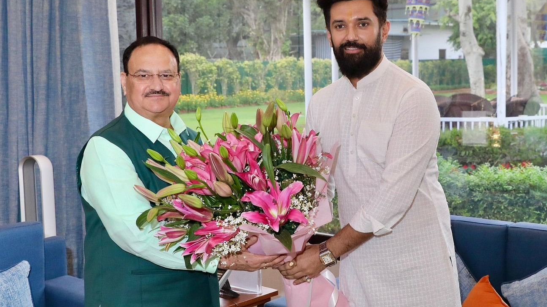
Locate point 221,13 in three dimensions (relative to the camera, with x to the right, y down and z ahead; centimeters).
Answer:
(-31, -84, 398)

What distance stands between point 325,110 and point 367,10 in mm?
316

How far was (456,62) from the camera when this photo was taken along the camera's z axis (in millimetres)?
3340

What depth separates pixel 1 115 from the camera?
4.02 meters

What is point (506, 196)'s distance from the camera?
10.8 feet

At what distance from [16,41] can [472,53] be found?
8.50 ft

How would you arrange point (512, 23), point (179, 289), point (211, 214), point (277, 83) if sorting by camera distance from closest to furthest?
point (211, 214) < point (179, 289) < point (512, 23) < point (277, 83)

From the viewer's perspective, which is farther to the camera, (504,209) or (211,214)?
(504,209)

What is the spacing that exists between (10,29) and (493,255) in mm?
2952

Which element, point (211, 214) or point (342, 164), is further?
point (342, 164)

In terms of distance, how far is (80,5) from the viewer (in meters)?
3.82

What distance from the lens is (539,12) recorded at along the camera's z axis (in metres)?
3.11

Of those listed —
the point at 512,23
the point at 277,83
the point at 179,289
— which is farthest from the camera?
the point at 277,83

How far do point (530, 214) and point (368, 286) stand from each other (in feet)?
5.72

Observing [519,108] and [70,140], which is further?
[70,140]

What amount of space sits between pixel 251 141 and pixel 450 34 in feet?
7.02

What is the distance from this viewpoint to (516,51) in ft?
10.5

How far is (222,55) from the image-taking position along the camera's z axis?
13.2 ft

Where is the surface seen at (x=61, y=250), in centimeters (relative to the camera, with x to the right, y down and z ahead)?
(-100, 46, 314)

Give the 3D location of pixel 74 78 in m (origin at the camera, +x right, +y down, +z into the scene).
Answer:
(-1.17, -0.44, 3.93)

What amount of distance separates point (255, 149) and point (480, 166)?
7.08ft

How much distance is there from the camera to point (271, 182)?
1.44 m

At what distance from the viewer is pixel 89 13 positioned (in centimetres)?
387
